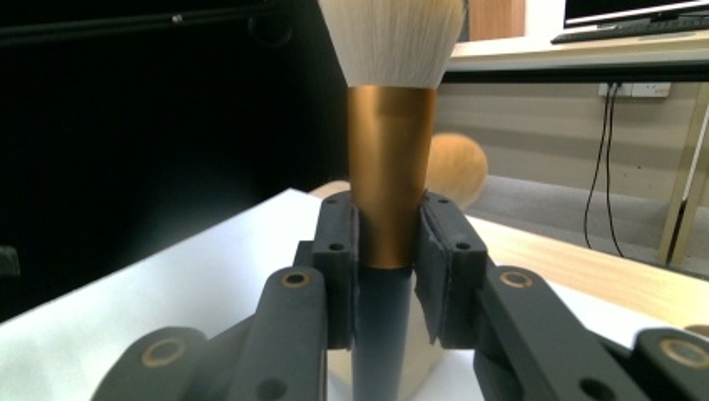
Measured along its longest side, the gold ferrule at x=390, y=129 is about 4.2 cm.
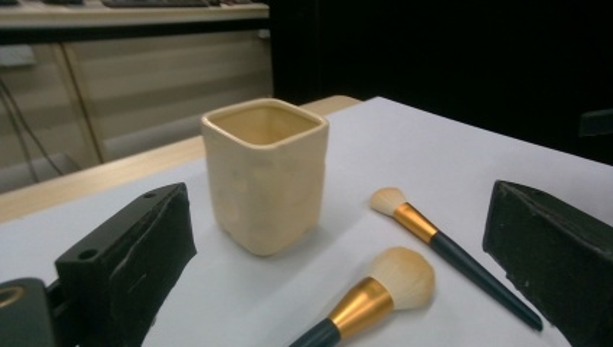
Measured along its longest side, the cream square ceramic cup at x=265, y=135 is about 13.8 cm.
